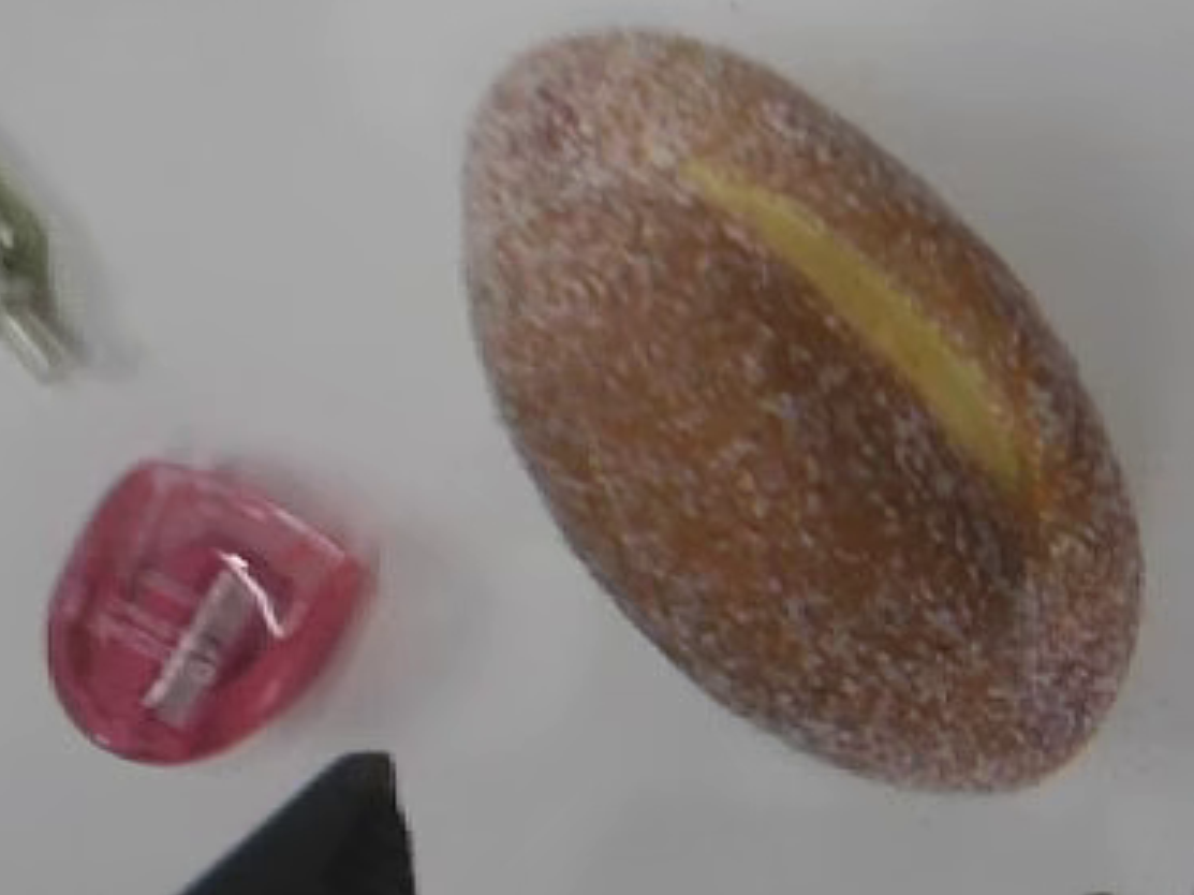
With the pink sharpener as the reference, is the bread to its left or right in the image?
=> Right.
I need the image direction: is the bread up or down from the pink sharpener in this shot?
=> Up.
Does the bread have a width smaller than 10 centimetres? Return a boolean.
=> True
